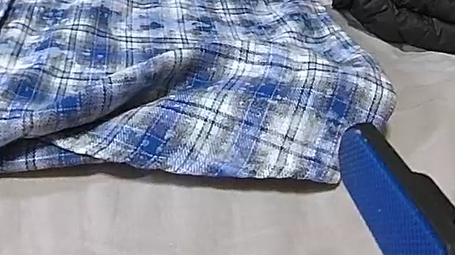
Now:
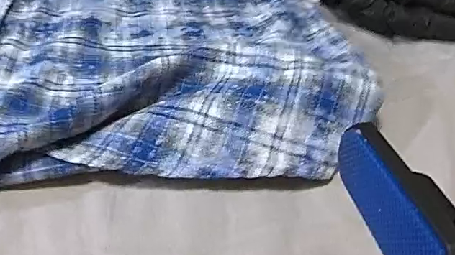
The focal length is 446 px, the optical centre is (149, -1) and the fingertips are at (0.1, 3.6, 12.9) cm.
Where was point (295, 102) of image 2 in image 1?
[308, 103]
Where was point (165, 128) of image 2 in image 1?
[175, 123]
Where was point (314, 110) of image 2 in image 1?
[326, 113]
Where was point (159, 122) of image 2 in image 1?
[169, 116]
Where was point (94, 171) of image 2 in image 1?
[100, 162]
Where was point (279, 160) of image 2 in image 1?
[288, 162]
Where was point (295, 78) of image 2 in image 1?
[309, 79]
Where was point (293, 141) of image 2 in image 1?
[303, 143]
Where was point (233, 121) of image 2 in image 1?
[244, 119]
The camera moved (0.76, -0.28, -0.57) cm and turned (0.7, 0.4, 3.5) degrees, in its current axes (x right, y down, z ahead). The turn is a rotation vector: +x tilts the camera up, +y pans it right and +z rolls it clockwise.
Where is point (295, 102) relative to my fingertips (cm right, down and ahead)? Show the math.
Same point in image 1: (308, 103)
Lens distortion: too large to triangulate
Estimated depth ≈ 23.5 cm
Right of the camera ≈ 8.2 cm
Down from the camera ≈ 5.8 cm
Offset = (right, down, depth) − fingertips = (8.2, 5.8, 23.5) − (0.1, 3.6, 12.9) = (8.1, 2.2, 10.6) cm
Between the fingers? no
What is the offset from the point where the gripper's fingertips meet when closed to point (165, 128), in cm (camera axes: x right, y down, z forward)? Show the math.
Same point in image 1: (175, 123)
Lens distortion: small
With the camera's turn undone = (175, 123) rotated by (-0.7, -0.4, -3.5) degrees = (180, 127)
Disparity in x = 180 − 165 = 15 px
Pixels from centre = 180 − 149 = 31 px
Depth = (focal length × move right − pixels from centre × move ahead) ÷ disparity = (446 × 0.76 − 31 × (-0.57)) ÷ 15 = (338.96 − (-17.67)) ÷ 15 = 356.63 ÷ 15 = 23.8 cm
Right of the camera ≈ 0.9 cm
Down from the camera ≈ 7.1 cm
Offset = (right, down, depth) − fingertips = (0.9, 7.1, 23.8) − (0.1, 3.6, 12.9) = (0.8, 3.5, 10.9) cm
Between the fingers? no
